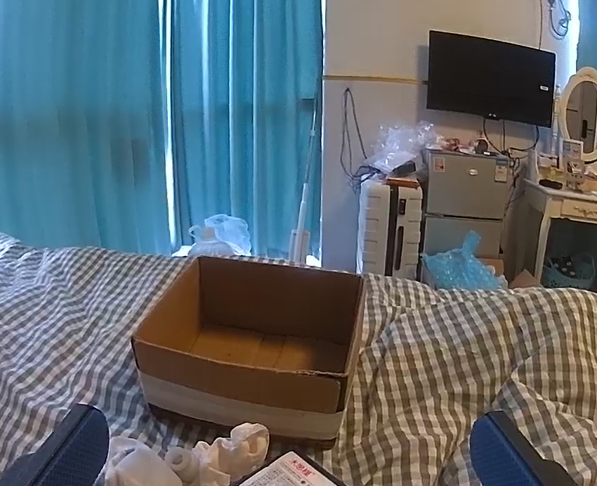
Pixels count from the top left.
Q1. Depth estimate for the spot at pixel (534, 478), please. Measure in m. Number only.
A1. 0.074

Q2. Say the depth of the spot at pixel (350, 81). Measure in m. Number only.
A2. 2.209

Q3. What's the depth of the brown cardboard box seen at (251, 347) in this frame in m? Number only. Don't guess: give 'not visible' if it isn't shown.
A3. 0.556

